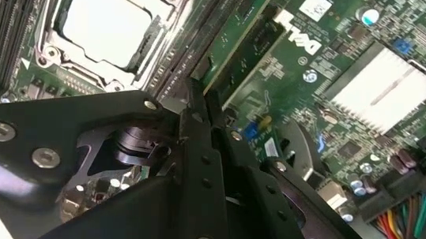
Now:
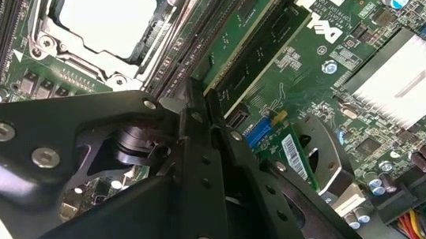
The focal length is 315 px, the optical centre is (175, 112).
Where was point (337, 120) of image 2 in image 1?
[320, 125]
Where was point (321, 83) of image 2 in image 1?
[303, 90]
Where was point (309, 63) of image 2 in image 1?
[291, 72]
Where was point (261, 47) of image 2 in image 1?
[244, 59]
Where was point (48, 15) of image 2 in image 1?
[53, 28]
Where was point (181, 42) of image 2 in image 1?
[173, 52]
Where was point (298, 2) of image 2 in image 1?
[276, 19]
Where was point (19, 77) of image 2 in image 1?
[26, 83]
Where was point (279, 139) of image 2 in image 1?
[263, 142]
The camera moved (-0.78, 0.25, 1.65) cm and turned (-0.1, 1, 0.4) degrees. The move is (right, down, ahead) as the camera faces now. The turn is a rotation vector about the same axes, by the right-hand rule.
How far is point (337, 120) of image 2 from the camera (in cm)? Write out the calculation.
In image 1: (320, 125)
Lens distortion: small
Without the rotation = (320, 125) rotated by (0.1, -1, -0.4) degrees = (313, 123)
Shift in x = 313 - 337 = -24 px
Pixels from centre = 313 - 175 = 138 px
Depth = (focal length · move right - pixels from centre · move ahead) / shift = (315 · (-0.78) - 138 · 1.65) / (-24) = (-245.7 - 227.7) / (-24) = -473.4 / (-24) = 19.7 cm
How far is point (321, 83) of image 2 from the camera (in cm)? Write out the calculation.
In image 1: (303, 90)
Lens distortion: small
Without the rotation = (303, 90) rotated by (0.1, -1, -0.4) degrees = (296, 89)
Shift in x = 296 - 321 = -25 px
Pixels from centre = 296 - 175 = 121 px
Depth = (focal length · move right - pixels from centre · move ahead) / shift = (315 · (-0.78) - 121 · 1.65) / (-25) = (-245.7 - 199.65) / (-25) = -445.35 / (-25) = 17.8 cm
